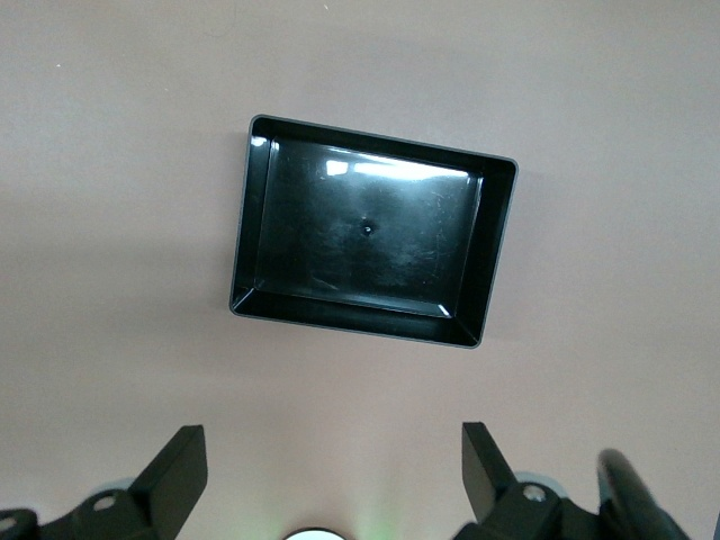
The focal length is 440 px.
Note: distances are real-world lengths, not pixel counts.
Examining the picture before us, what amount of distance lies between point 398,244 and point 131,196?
38.2 cm

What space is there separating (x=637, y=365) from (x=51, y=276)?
89.0cm

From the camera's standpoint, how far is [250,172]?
1.723 feet

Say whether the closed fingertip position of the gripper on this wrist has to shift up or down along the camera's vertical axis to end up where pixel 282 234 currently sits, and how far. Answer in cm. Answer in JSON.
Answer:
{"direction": "up", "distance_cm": 11.3}

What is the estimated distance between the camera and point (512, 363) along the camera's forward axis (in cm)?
66.8

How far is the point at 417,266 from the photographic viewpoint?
2.087 feet

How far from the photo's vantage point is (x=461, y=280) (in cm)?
64.0

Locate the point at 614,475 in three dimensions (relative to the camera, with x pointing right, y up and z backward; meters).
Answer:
(0.078, -0.063, -0.133)

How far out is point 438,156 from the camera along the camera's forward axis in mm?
570

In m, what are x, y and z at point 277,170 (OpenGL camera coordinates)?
(-0.119, 0.141, -0.604)

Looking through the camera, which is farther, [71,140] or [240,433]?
[240,433]

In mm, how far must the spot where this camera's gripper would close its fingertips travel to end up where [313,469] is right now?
587

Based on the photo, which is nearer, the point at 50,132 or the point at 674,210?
the point at 50,132

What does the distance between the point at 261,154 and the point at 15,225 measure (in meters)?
0.371

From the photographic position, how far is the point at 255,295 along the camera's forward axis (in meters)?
0.606

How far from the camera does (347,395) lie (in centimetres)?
66.8

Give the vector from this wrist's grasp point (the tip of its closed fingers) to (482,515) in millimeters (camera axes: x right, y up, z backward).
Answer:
(44, -9, 43)

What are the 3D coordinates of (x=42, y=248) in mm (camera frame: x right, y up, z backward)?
(-455, 34, -612)

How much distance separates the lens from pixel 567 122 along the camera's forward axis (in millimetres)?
605

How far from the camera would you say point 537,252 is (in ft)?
2.097

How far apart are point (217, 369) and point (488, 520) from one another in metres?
0.619

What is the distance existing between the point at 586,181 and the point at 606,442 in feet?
1.375

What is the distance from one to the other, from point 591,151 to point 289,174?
0.428m

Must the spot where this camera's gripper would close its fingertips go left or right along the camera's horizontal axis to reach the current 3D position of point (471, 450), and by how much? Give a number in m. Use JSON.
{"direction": "right", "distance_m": 0.045}

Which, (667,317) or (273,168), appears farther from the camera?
(667,317)
